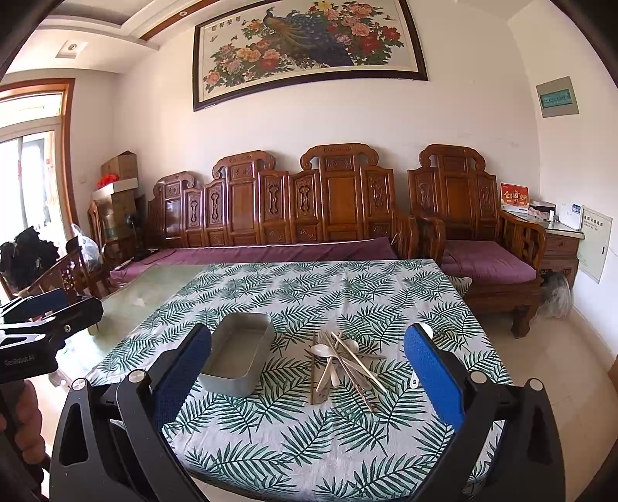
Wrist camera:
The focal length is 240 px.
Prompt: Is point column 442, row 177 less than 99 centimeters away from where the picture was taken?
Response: no

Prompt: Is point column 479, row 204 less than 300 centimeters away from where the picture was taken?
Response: yes

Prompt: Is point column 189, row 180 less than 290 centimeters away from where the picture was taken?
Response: yes

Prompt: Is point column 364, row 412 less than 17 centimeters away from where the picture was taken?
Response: no

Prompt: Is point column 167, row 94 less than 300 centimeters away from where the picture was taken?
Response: yes

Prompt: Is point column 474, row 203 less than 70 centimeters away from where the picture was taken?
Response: no

